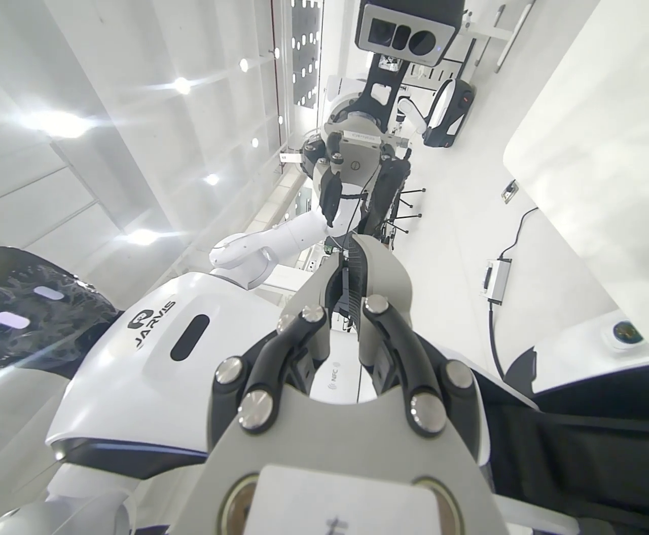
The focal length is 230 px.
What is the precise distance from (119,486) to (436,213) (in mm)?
2933

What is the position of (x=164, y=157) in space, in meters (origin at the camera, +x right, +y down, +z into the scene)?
(-3.461, -1.789, 4.357)

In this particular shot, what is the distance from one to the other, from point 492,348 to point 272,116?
316.67 inches

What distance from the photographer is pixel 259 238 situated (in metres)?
0.554

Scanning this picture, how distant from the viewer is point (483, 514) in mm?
44

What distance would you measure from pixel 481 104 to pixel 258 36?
638.2 centimetres

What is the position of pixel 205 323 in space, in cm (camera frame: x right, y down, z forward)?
(-21.6, 11.4, 35.1)

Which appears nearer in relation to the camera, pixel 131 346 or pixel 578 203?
pixel 131 346

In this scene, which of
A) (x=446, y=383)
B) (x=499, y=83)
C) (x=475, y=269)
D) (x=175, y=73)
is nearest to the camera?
(x=446, y=383)

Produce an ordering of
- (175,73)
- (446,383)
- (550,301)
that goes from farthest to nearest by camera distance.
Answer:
(175,73) → (550,301) → (446,383)

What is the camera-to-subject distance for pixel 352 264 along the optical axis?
118mm

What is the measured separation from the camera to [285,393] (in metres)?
0.062

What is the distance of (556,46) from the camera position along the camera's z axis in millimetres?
1416

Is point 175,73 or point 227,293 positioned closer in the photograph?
point 227,293

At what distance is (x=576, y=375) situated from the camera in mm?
550

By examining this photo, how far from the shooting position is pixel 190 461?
31.1 cm

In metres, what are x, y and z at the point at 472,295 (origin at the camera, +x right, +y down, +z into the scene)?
(0.943, 0.331, 1.655)

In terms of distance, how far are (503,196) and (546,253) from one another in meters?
0.556

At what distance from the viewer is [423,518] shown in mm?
43

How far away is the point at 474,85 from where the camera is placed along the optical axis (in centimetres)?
252.2

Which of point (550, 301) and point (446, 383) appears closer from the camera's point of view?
point (446, 383)

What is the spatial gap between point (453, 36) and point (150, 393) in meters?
0.468

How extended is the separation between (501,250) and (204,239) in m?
6.208
